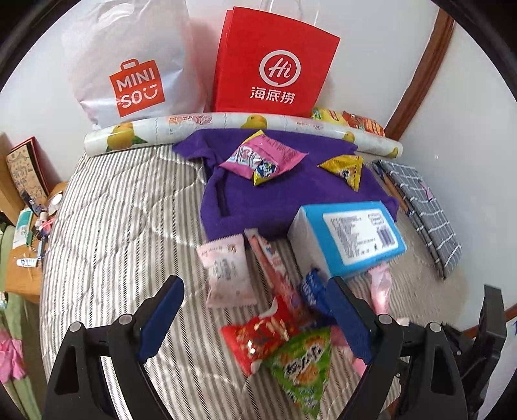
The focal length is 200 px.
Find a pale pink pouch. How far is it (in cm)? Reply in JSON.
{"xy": [226, 271], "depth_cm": 19.7}
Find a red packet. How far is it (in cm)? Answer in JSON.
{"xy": [261, 336], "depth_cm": 15.9}
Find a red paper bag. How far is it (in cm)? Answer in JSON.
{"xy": [274, 61], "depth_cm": 28.3}
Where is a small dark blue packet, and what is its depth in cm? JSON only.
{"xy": [311, 286], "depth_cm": 18.3}
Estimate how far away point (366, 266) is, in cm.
19.9
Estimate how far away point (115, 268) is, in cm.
18.6
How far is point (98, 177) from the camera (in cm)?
25.3
